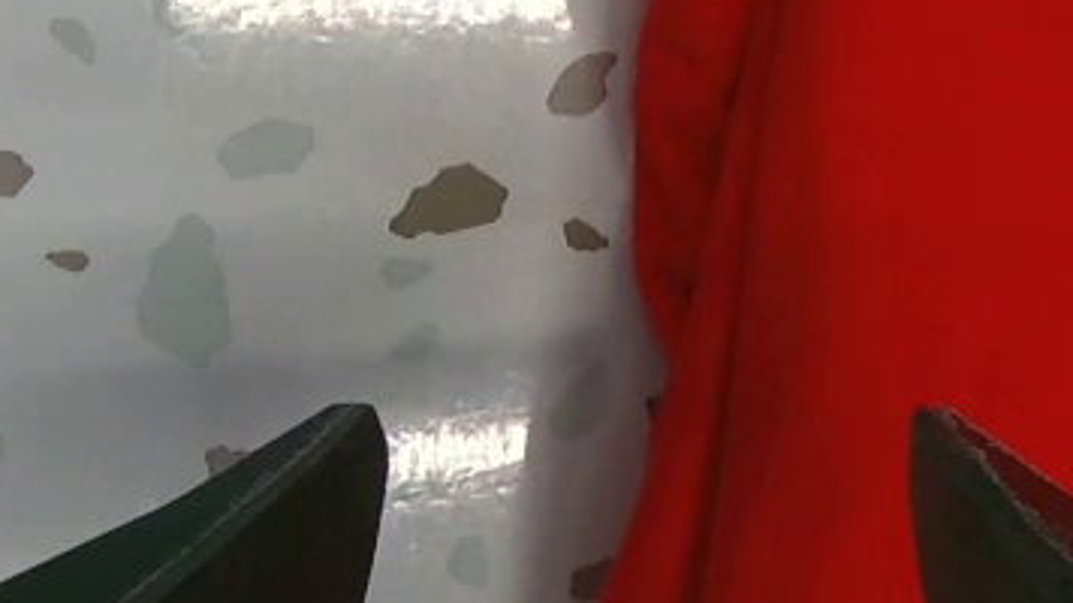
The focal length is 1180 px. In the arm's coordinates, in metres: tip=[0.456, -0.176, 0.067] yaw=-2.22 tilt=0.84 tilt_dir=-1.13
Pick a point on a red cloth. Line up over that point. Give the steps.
Red cloth: at (1044, 131)
Spot straight below the gripper: (506, 344)
Offset right in the image ≈ 0.094 m
Offset up in the image ≈ 0.035 m
Image right, in the arm's axes = (cos(yaw), sin(yaw)) = (cos(-2.22), sin(-2.22)) = (-0.605, -0.797)
Image up, in the arm's axes = (-sin(yaw), cos(yaw)) = (0.797, -0.605)
Move = offset right × image right + offset up × image up = 0.094 × (-0.605, -0.797) + 0.035 × (0.797, -0.605) = (-0.029, -0.096) m
Goal = tip + move = (0.456, -0.176) + (-0.029, -0.096) = (0.427, -0.272) m
Length of the move = √((-0.029)² + (-0.096)²) = 0.100 m
Lined up before moving (within 0.02 m)? 0.100 ≥ 0.02, so no
